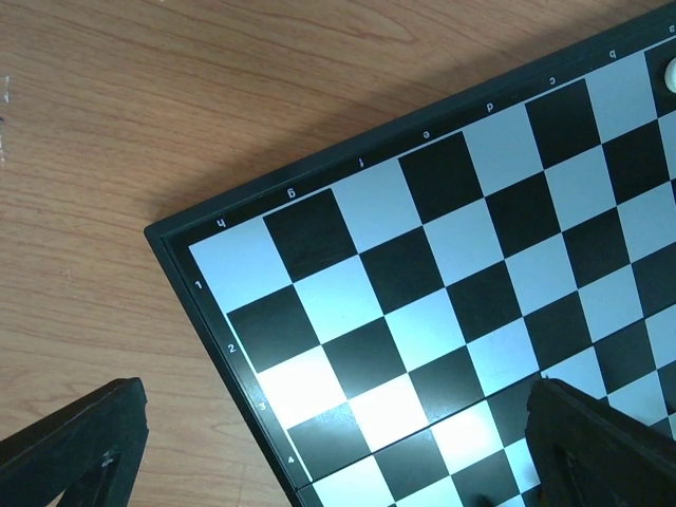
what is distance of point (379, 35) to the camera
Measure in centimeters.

18.4

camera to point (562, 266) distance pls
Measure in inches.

7.9

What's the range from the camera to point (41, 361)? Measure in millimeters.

185

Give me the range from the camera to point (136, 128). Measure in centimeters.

17.5

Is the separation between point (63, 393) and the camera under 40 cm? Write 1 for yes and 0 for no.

1

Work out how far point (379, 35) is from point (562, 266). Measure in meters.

0.139

